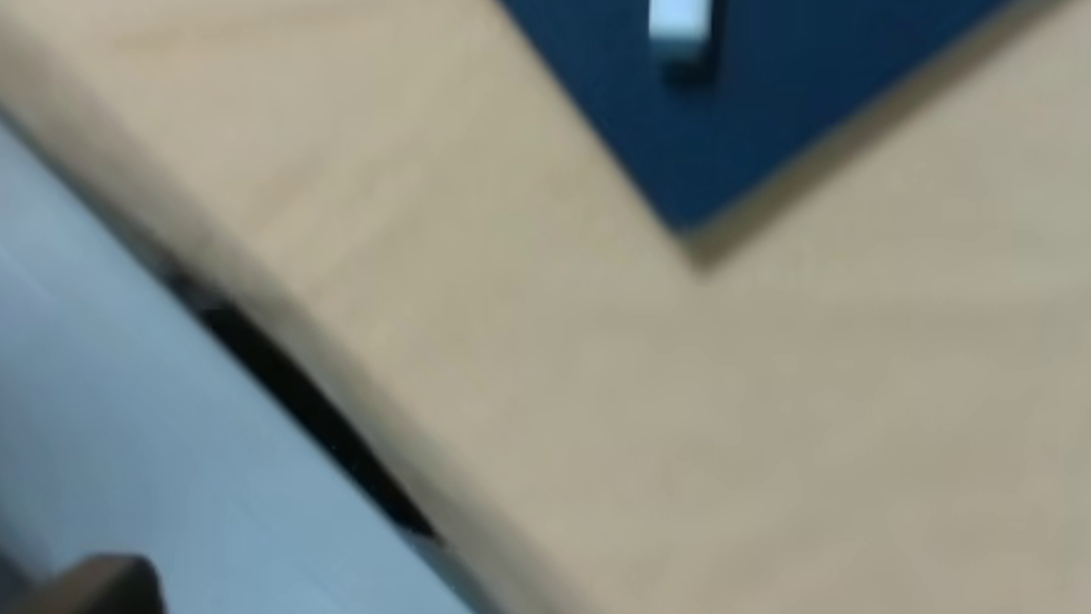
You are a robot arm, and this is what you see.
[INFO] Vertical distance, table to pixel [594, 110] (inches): 0.6
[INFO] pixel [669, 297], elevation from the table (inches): 0.0
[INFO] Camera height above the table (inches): 14.4
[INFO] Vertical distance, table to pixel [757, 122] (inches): 0.6
